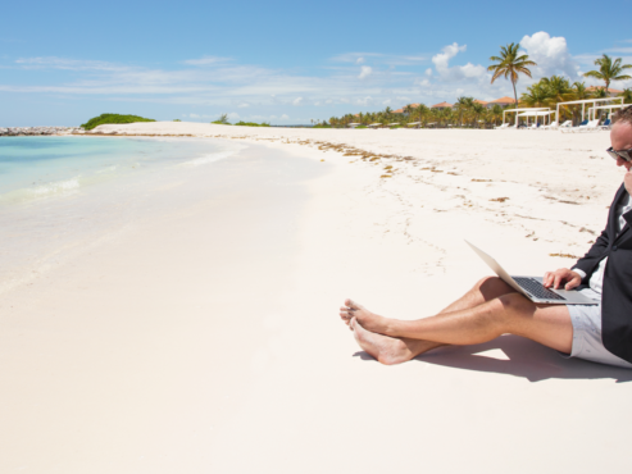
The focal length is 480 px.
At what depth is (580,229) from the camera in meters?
5.06

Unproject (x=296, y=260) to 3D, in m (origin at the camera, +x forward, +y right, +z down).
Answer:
(4.56, -0.18, 0.22)

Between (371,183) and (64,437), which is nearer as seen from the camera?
(64,437)

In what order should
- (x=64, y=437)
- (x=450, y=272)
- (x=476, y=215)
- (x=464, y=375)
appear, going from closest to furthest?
(x=64, y=437) < (x=464, y=375) < (x=450, y=272) < (x=476, y=215)

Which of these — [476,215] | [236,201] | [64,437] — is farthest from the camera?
[236,201]

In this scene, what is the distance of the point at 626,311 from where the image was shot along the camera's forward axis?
81.2 inches

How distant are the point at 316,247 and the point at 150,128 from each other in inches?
2921

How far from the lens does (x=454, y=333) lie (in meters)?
2.36

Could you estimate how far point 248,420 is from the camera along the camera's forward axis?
81.6 inches

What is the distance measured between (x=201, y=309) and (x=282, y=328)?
27.2 inches

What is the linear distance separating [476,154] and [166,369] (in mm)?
12615

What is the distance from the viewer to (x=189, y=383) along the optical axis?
93.6 inches

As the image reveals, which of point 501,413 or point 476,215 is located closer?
point 501,413

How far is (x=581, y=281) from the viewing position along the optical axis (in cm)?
255

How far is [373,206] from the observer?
6945 millimetres

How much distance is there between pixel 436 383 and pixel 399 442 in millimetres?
507

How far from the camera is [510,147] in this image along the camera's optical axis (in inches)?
590

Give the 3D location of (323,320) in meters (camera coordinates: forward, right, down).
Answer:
(3.15, 0.05, 0.55)

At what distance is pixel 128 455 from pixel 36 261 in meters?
3.49

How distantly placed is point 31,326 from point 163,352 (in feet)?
3.54

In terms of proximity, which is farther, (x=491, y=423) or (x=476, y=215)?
(x=476, y=215)

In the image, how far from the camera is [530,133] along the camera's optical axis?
22.2 metres

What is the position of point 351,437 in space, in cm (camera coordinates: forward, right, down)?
(195, 14, 80)
